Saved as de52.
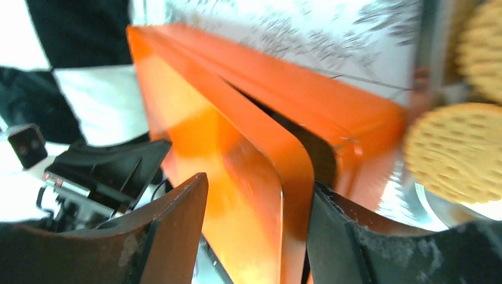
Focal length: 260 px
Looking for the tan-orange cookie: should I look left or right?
right
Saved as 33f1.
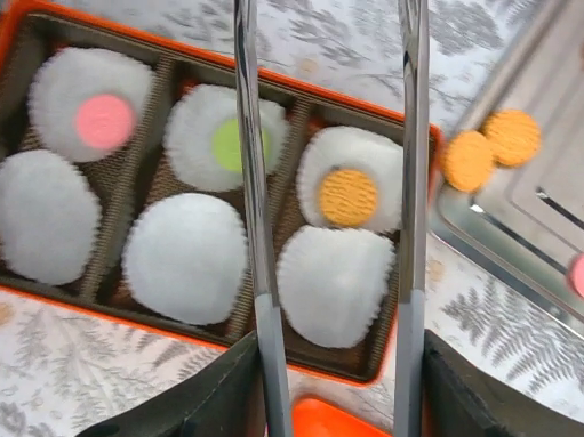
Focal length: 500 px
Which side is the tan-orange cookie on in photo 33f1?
right
